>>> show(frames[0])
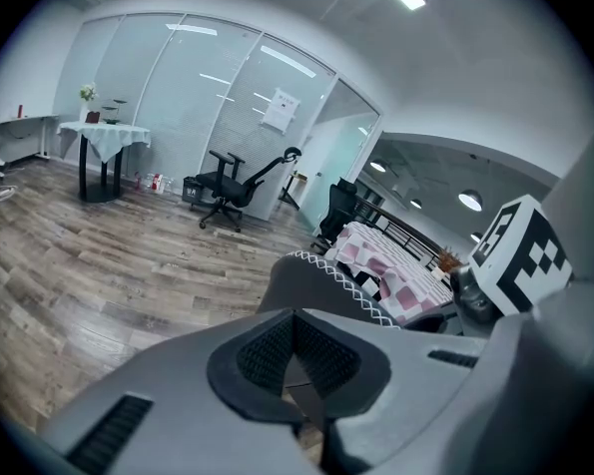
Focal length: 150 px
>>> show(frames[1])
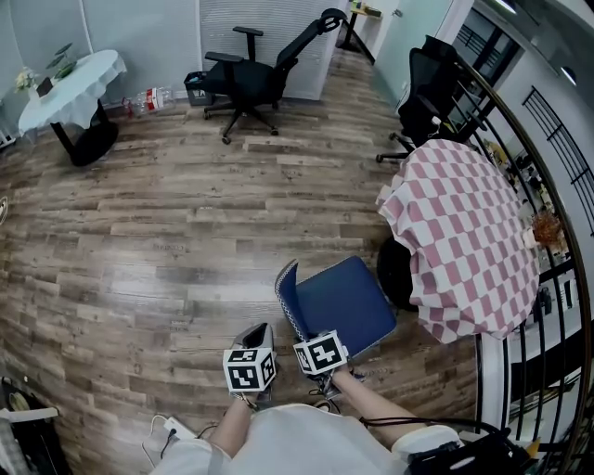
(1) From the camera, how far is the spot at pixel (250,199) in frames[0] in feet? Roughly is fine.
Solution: About 5 feet.
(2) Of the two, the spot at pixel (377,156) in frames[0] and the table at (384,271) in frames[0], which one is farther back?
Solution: It's the spot at pixel (377,156) in frames[0].
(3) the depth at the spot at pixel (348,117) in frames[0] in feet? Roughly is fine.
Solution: The spot at pixel (348,117) in frames[0] sits about 8 feet away.
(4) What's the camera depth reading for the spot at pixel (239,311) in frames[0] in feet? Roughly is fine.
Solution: 3 feet from the camera.
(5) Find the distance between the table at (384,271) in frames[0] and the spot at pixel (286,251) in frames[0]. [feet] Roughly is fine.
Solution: The distance is about 4 feet.
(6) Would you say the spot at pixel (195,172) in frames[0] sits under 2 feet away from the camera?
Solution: No.
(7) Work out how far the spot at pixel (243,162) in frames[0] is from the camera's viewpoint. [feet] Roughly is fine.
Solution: It's 5 feet away.
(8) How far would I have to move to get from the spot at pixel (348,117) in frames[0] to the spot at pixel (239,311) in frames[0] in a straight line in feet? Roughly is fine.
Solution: My estimate is 12 feet.
